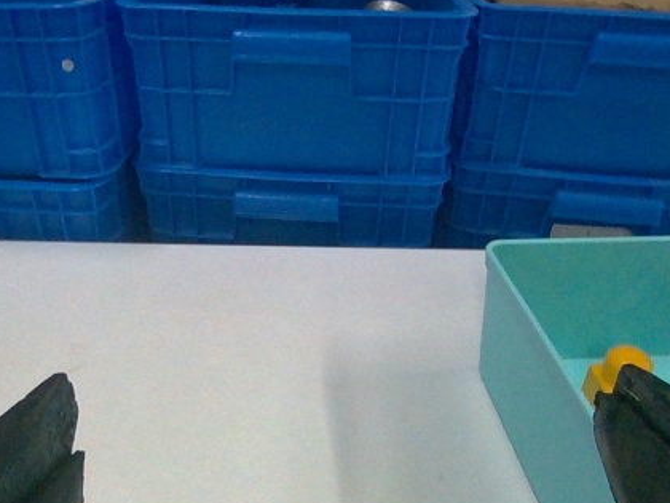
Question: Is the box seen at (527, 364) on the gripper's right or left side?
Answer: right

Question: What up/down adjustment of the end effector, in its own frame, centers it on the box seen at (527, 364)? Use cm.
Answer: down by 17.8

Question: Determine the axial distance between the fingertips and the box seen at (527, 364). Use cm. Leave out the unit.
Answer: 20.2

